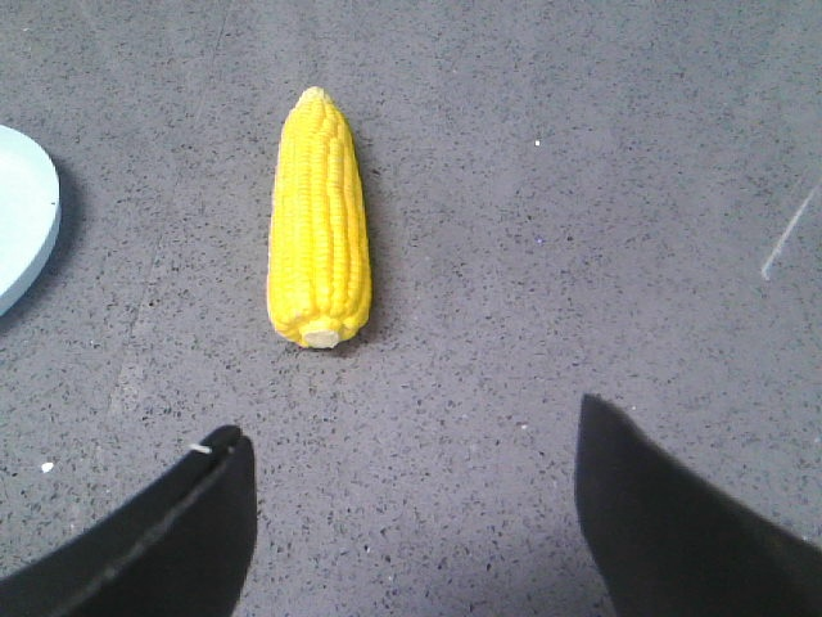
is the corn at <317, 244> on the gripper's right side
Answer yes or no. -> No
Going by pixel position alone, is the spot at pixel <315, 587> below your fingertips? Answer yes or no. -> Yes
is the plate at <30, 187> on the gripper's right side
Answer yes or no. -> No
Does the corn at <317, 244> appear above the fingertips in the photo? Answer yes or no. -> Yes
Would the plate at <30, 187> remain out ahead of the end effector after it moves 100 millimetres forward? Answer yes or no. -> Yes
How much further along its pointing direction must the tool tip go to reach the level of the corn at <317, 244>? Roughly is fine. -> 20 centimetres
